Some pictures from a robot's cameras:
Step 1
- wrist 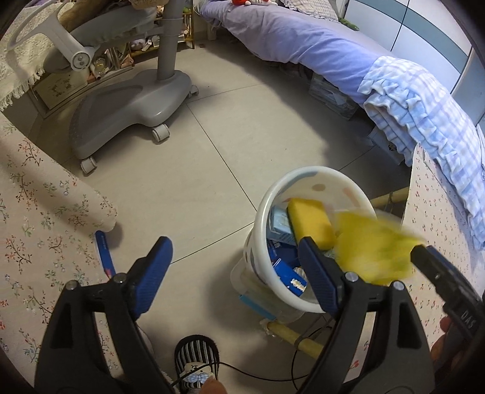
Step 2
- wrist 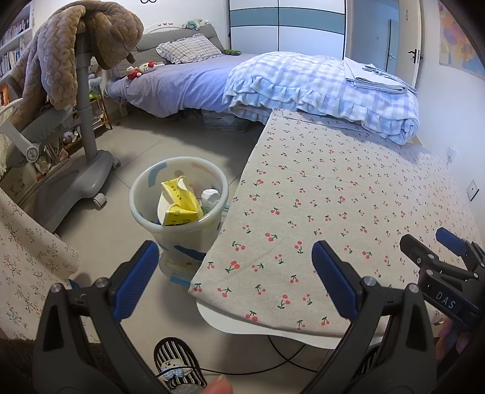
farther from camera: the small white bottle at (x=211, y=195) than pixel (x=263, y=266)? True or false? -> true
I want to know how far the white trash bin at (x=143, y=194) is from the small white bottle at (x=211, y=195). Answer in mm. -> 141 millimetres
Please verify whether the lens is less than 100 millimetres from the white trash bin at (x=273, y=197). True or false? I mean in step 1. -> false
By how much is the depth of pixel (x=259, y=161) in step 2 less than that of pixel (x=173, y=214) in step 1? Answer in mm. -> 142 millimetres
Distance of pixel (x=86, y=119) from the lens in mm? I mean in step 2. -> 634 millimetres
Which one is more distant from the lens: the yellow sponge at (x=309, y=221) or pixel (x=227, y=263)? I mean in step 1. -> pixel (x=227, y=263)
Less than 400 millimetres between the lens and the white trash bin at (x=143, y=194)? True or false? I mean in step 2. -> true
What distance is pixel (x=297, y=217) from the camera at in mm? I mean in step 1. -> 266 millimetres
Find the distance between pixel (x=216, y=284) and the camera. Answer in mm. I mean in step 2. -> 194 millimetres
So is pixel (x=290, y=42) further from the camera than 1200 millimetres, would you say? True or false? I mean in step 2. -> true
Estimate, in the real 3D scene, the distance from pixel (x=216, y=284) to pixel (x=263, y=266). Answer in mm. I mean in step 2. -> 61 millimetres
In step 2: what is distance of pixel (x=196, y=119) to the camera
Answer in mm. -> 1228 millimetres
